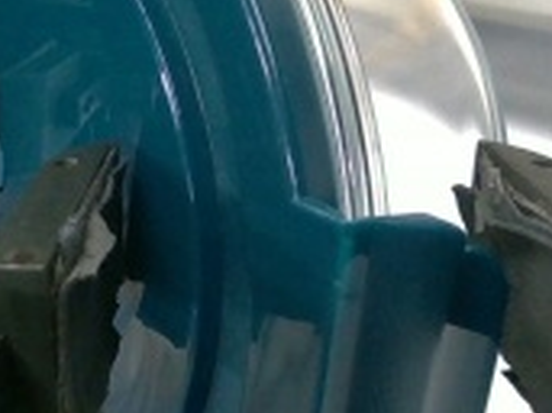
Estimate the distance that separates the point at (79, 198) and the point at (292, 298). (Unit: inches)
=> around 1 inch
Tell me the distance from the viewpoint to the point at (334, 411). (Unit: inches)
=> around 3 inches
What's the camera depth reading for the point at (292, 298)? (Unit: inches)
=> around 3 inches
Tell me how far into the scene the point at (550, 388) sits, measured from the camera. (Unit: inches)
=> around 3 inches
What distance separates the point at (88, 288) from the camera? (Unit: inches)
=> around 3 inches
